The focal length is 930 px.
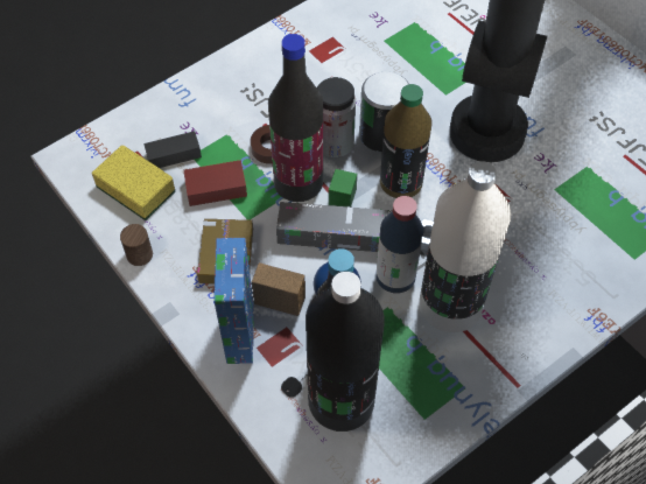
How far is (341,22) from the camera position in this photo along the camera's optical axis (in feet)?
5.27

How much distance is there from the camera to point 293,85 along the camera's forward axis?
47.91 inches

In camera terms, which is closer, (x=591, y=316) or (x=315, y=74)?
(x=591, y=316)

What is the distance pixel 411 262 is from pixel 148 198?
15.83 inches

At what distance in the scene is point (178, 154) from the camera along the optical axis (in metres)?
1.43

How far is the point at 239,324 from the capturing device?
3.822 ft

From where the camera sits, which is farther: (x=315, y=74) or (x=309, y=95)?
(x=315, y=74)

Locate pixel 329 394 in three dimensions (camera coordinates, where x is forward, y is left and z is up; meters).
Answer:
(1.118, -0.008, -0.183)

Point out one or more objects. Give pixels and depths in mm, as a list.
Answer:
- bottle [463, 250]: 1110 mm
- box [234, 300]: 1112 mm
- block [342, 188]: 1368 mm

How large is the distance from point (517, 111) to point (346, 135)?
271 mm

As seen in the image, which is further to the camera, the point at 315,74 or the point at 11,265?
the point at 11,265

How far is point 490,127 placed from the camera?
1.41 m

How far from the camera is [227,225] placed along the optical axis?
4.434 feet

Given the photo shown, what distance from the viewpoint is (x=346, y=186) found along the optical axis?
137.0 cm

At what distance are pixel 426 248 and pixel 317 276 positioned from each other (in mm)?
181

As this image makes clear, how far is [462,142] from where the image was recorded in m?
1.43

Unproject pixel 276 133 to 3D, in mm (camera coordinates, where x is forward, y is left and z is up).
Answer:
(1283, 64, 150)

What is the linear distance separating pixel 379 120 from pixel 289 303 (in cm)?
31.7
